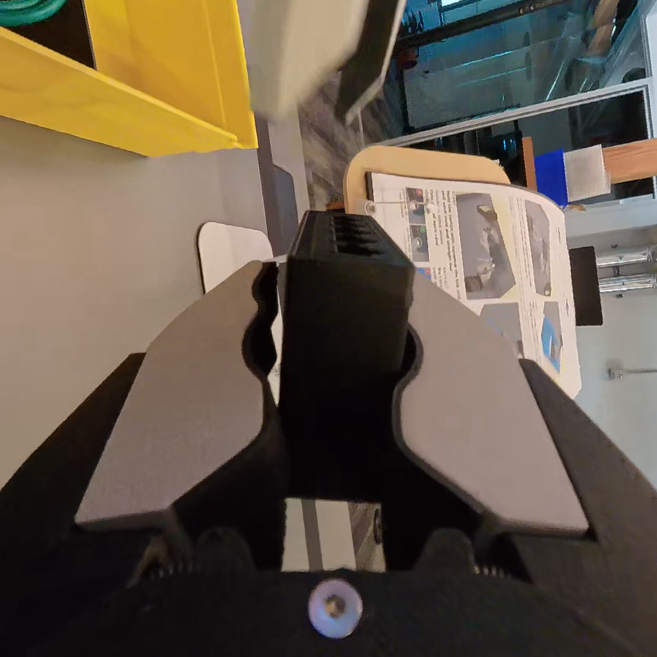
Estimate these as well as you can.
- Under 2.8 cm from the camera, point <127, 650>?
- Nope.
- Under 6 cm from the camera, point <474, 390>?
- Nope.
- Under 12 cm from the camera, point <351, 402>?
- Yep.
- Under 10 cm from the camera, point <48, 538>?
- Yep.
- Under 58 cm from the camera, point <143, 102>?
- Yep.
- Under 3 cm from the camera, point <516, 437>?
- Nope.
